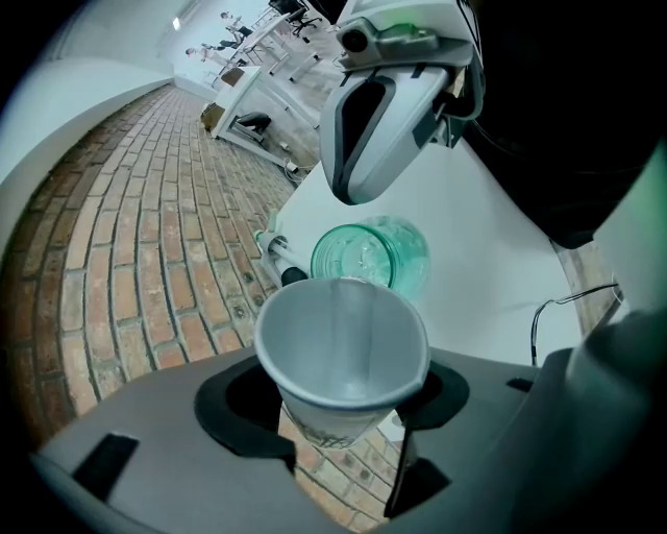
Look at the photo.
Please report the distance between the lens and the spot at pixel [264, 207].
a) 1.431 meters
b) 0.707 meters
b
The spot at pixel [334, 199] vs the spot at pixel [376, 336]: how much deeper into the scene is the first?
a) 0.275 meters
b) 0.598 meters
a
The spot at pixel [289, 171] nearer to the lens than the spot at pixel [339, 209]?
a) Yes
b) No
b
Camera distance of the spot at pixel [287, 215]?
a) 0.682 meters
b) 0.435 meters
b
